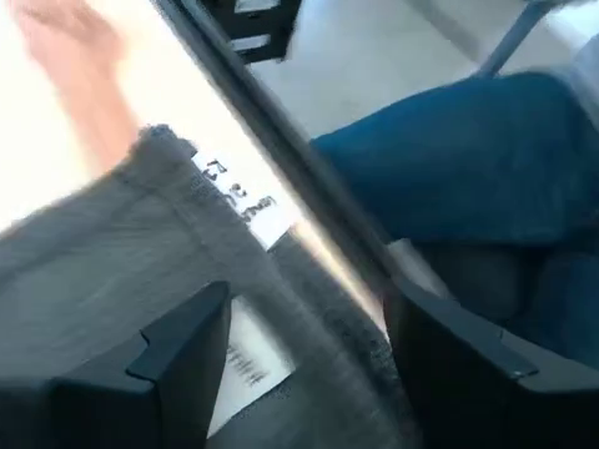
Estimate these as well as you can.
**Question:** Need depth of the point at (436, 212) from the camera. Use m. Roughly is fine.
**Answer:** Approximately 0.53 meters.

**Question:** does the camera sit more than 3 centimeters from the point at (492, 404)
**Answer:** Yes.

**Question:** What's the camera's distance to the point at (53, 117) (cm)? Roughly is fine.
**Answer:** Approximately 13 centimeters.

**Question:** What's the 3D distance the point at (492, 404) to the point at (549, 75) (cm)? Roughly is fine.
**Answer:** Approximately 62 centimeters.

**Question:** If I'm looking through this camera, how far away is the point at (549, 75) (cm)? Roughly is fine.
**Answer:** Approximately 56 centimeters.

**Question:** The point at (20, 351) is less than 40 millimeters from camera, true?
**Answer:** No.

